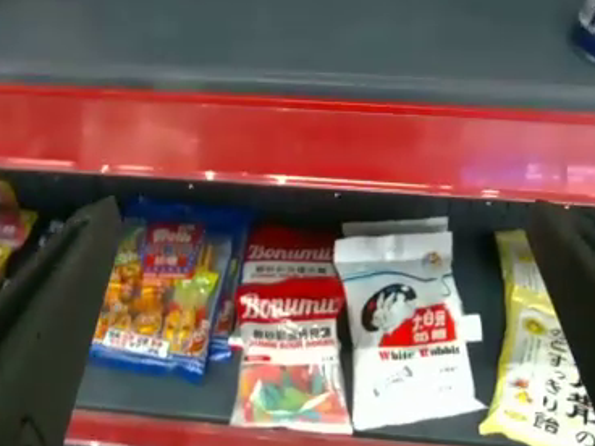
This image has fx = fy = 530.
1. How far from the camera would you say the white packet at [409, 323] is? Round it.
59 centimeters.
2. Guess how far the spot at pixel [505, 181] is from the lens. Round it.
24 centimeters.
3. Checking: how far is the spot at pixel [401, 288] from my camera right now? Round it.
61 centimeters.
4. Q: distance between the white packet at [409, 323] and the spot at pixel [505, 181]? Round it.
37 centimeters.
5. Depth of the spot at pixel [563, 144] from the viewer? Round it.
24 centimeters.
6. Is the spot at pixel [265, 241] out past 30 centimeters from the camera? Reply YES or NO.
YES.
